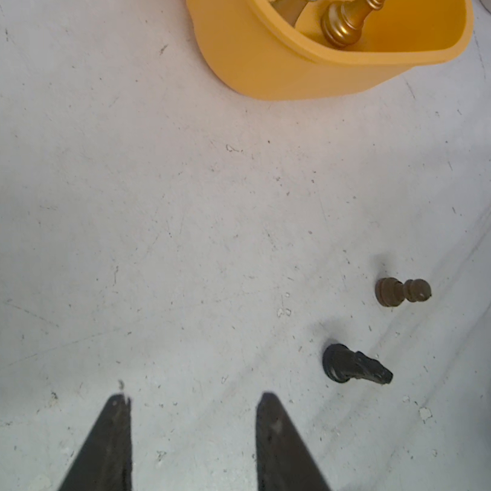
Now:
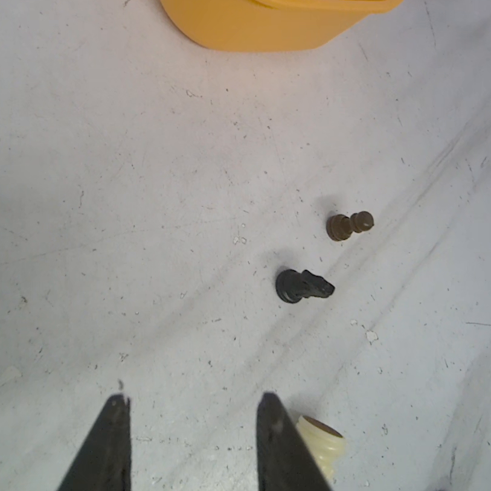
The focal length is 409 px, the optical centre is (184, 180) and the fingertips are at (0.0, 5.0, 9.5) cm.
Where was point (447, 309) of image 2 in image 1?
out of view
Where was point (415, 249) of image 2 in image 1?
[469, 310]
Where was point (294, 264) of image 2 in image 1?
[342, 336]
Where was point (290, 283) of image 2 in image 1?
[339, 362]
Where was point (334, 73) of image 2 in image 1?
[381, 116]
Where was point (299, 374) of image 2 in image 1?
[348, 462]
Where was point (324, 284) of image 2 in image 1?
[379, 370]
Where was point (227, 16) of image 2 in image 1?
[271, 66]
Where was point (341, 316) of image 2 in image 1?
[392, 392]
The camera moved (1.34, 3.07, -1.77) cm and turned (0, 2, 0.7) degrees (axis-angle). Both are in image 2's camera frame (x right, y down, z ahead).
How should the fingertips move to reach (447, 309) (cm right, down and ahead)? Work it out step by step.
Same point in image 1: out of view, so can't triangulate
Depth by eye ≈ 28.6 cm
Right of the camera ≈ 18.4 cm
Down from the camera ≈ 8.4 cm
Offset = (right, down, depth) − fingertips = (18.4, 8.4, 28.6) − (0.0, 5.0, 9.5) = (18.4, 3.4, 19.1) cm
Is that point where the fingertips would close? no
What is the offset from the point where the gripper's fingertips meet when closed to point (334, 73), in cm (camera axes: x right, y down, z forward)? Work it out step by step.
Same point in image 1: (381, 116)
Lens distortion: small, but non-square pixels can throw off triangulation
Depth by eye ≈ 29.8 cm
Right of the camera ≈ 10.9 cm
Down from the camera ≈ -7.3 cm
Offset = (right, down, depth) − fingertips = (10.9, -7.3, 29.8) − (0.0, 5.0, 9.5) = (10.9, -12.3, 20.3) cm
Is that point where the fingertips would close? no
